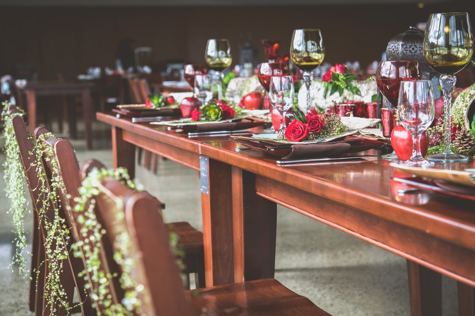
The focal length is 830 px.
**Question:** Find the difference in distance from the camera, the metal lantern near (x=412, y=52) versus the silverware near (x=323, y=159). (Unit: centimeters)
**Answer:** 38

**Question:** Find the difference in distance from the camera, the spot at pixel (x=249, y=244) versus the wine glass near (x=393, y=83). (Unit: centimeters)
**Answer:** 29

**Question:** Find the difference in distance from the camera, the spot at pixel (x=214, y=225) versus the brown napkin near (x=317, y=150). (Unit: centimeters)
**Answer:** 39

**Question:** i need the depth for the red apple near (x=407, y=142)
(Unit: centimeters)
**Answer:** 151

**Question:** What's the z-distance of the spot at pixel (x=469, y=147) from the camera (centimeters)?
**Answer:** 160

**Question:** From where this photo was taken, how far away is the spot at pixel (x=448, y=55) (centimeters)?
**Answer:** 155

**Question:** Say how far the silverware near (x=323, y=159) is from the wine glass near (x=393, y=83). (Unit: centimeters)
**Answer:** 21

